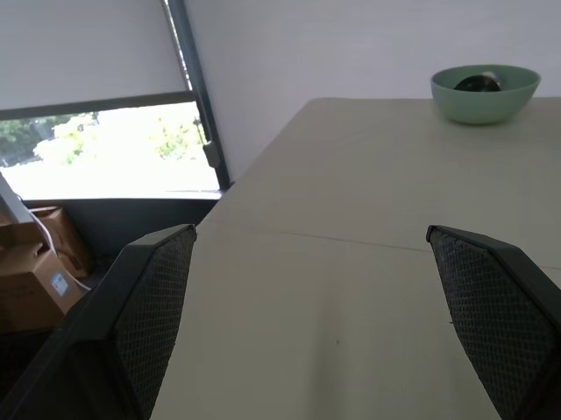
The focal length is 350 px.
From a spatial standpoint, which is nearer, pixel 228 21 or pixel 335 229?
pixel 335 229

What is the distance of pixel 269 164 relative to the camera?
0.48 m

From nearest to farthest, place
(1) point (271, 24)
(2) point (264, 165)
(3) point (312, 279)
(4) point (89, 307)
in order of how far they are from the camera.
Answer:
(4) point (89, 307) → (3) point (312, 279) → (2) point (264, 165) → (1) point (271, 24)

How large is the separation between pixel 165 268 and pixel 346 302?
19.8 centimetres

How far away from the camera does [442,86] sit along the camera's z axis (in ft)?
1.74

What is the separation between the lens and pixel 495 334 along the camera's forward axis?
7.2cm

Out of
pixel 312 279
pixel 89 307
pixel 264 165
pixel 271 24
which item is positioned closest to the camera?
pixel 89 307

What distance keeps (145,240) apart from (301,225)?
26.9 cm

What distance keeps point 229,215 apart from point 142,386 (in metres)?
0.31

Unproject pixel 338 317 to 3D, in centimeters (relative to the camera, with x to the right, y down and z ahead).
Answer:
(4.1, 7.4, 24.2)

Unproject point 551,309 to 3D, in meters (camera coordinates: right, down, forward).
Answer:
(0.048, 0.017, 0.060)

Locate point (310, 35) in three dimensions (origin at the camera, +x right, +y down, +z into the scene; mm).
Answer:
(72, -411, 803)

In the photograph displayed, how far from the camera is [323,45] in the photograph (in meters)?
0.81

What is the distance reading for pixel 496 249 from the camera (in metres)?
0.07

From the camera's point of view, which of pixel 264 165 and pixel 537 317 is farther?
pixel 264 165

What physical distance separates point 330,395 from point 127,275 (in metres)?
0.17

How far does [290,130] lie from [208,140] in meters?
0.55

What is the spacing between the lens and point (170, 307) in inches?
3.08

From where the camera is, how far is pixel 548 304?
0.201 ft

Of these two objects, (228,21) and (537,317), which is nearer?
(537,317)

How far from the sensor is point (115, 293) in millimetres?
63

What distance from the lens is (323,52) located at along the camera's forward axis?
81.4cm

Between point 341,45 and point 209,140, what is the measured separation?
475 millimetres
